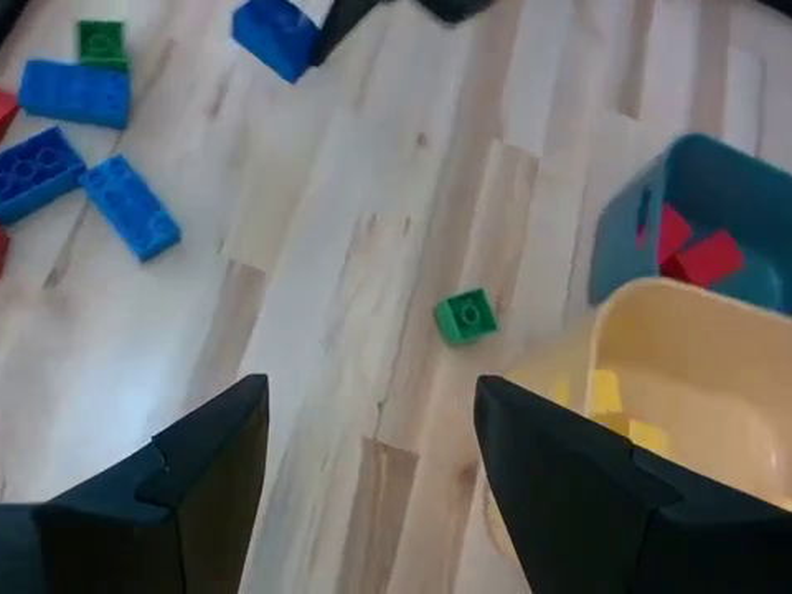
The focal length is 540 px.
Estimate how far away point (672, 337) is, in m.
0.342
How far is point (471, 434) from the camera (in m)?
0.366
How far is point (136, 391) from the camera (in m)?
0.324
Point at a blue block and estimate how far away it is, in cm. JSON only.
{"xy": [27, 174], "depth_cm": 32.8}
